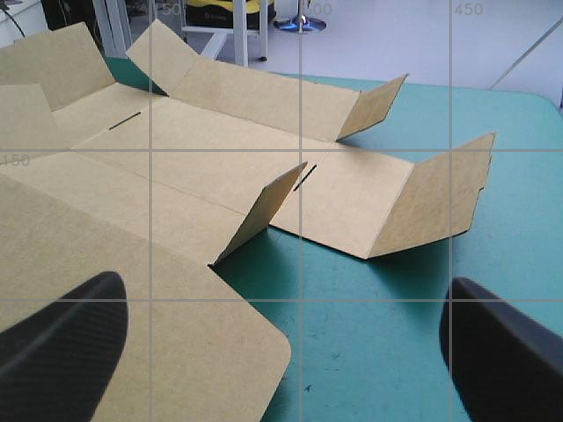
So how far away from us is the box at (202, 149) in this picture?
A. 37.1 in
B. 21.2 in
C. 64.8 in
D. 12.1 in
B. 21.2 in
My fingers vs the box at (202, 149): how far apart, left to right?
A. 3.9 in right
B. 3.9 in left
B. 3.9 in left
